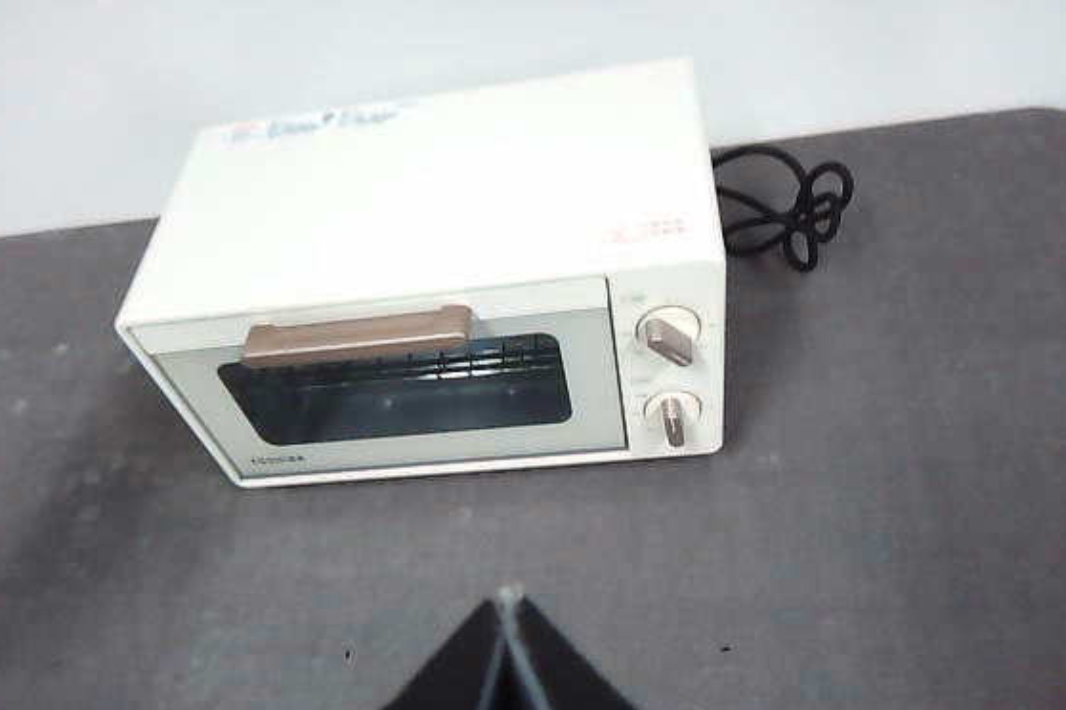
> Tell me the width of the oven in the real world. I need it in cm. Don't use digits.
Thirty-five centimetres.
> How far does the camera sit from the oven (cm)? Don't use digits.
Fifty-two centimetres.
